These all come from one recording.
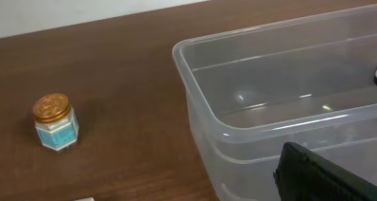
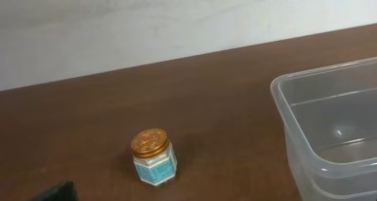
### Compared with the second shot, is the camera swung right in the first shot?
Yes

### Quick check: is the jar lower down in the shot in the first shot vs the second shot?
No

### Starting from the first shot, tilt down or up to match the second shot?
Up

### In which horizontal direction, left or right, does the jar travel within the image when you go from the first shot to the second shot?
Right

